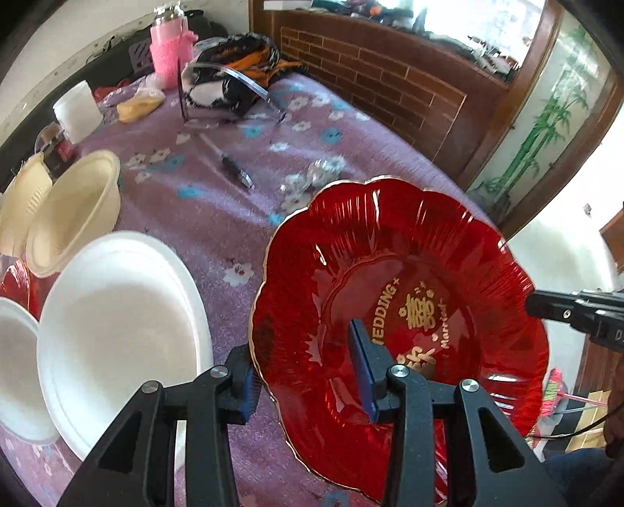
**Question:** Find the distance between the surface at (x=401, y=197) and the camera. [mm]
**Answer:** 159 millimetres

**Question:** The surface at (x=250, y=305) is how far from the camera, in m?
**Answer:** 0.159 metres

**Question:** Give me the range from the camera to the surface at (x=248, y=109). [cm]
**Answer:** 24.7 centimetres

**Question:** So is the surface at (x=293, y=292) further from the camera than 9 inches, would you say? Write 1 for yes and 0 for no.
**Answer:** 0

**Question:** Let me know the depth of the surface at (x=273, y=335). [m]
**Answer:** 0.113 metres

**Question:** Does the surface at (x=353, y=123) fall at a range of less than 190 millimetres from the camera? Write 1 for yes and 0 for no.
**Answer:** 0

